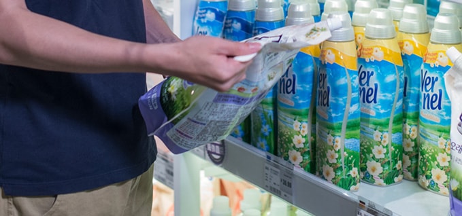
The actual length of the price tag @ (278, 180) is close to 0.08 meters.
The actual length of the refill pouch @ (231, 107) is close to 0.31 meters.
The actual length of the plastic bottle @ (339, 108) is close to 0.28 meters.
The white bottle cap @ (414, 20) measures 0.05 meters across.
